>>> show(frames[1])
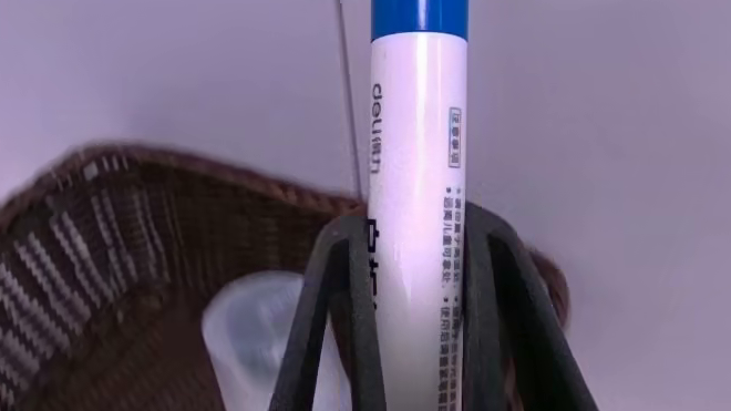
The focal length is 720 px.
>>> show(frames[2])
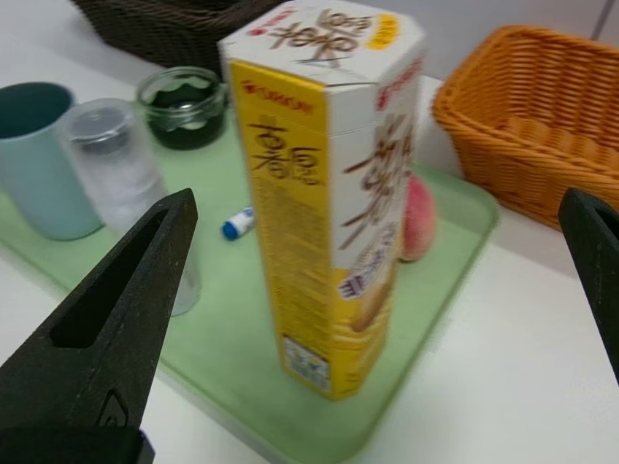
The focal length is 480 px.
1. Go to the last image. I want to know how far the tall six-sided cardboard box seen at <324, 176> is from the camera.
about 6.1 inches
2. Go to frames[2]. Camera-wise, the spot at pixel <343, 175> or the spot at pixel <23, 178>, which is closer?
the spot at pixel <343, 175>
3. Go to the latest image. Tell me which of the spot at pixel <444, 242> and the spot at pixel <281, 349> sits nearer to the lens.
the spot at pixel <281, 349>
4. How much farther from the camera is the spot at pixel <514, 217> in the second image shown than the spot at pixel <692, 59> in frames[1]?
5.8 inches
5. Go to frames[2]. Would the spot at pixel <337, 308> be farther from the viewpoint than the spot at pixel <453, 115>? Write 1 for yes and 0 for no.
0
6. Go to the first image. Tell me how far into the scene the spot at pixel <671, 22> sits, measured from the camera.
about 9.9 inches
